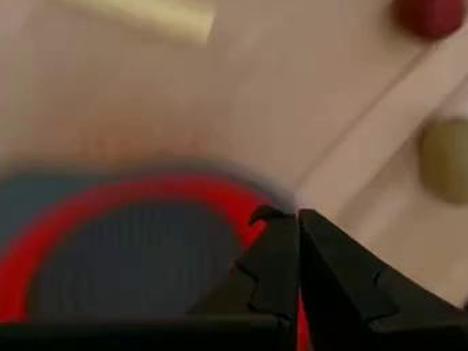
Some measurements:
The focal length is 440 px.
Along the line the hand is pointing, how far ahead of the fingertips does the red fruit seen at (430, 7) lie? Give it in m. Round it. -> 0.21 meters or so.
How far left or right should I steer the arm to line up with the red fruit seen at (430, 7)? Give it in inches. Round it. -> Around 4 inches right.
